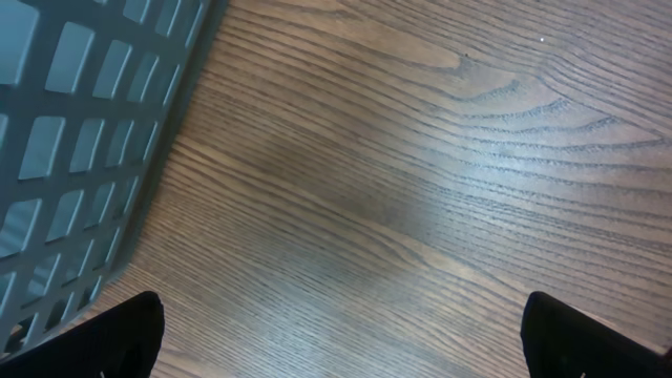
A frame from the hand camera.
* **claw tip to the grey plastic basket near (x=101, y=59) distance:** 14.1 cm
